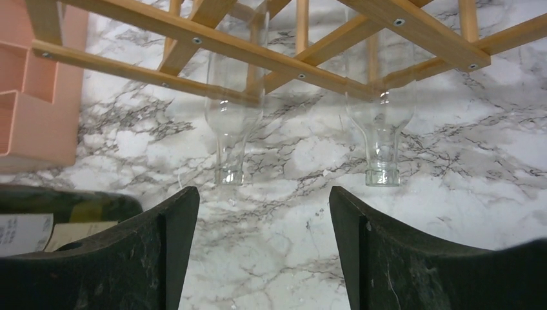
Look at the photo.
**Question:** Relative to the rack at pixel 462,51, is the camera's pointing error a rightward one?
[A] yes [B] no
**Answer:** B

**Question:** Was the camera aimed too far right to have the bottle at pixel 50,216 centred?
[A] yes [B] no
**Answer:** A

